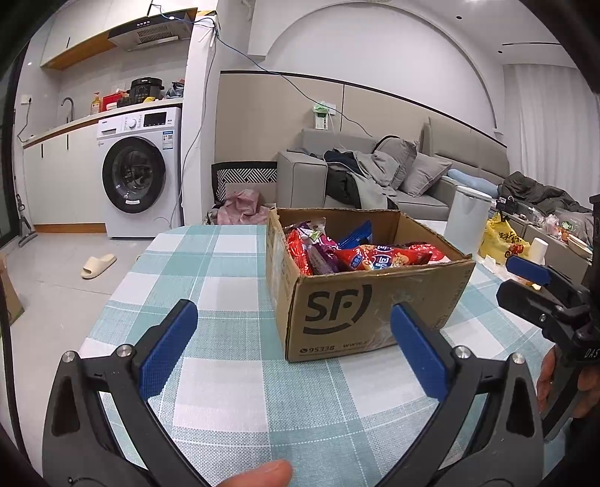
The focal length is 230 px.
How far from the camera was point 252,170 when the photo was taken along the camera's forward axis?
196.7 centimetres

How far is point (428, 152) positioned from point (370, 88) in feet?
3.321

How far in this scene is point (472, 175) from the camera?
238.1cm

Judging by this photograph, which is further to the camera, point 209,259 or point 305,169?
point 305,169

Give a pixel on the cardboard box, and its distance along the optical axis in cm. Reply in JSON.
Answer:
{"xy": [369, 311], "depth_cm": 19.6}

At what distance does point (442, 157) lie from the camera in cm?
221.7

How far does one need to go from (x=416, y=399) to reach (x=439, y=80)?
128.66 inches

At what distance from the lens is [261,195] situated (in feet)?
6.784

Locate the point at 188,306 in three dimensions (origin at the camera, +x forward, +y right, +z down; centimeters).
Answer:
(9.6, -5.2, 3.0)

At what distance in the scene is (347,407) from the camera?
0.177 meters

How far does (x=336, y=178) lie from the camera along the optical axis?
4.171 ft

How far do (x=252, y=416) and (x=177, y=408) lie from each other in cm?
7.2

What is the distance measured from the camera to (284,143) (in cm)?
197.0

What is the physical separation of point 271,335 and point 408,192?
1.809m

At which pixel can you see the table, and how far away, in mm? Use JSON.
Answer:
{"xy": [232, 379], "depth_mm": 198}

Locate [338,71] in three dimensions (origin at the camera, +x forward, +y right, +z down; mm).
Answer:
(1773, 391, -1670)

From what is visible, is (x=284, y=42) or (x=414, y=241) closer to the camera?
(x=414, y=241)

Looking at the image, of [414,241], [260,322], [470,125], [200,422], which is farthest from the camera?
[470,125]

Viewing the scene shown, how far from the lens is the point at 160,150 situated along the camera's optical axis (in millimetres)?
1174
